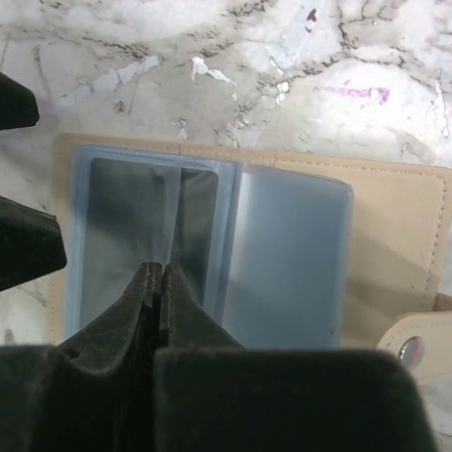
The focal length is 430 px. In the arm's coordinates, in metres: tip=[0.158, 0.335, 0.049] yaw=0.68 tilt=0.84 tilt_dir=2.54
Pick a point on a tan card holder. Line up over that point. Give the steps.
Tan card holder: at (408, 320)
Spot straight below the gripper: (192, 257)
Error right in the image: about 0.078 m
Error up in the image: about -0.012 m
Image right, in the arm's axes = (cos(yaw), sin(yaw)) = (cos(0.68), sin(0.68)) = (0.778, 0.629)
Image up, in the arm's axes = (-sin(yaw), cos(yaw)) = (-0.629, 0.778)
Move = error right * image right + error up * image up = 0.078 * (0.778, 0.629) + (-0.012) * (-0.629, 0.778) = (0.068, 0.040) m
New position = tip + move = (0.158, 0.335) + (0.068, 0.040) = (0.226, 0.375) m
Distance to move = sqrt(0.068^2 + 0.040^2) = 0.079 m
Lined up to begin with (within 0.02 m)? 0.079 >= 0.02, so no
